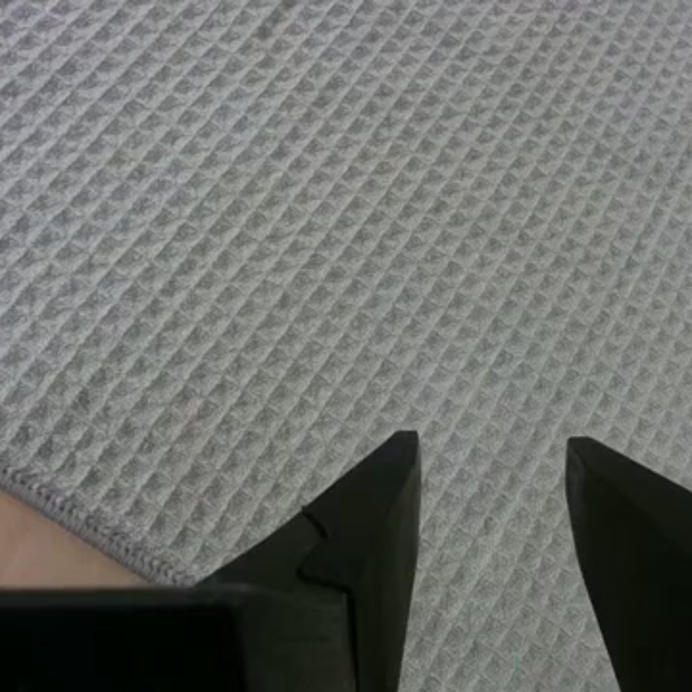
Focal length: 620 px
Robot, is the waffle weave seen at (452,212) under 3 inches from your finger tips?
no
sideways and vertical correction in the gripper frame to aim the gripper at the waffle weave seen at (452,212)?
left by 0.2 inches / up by 1.2 inches
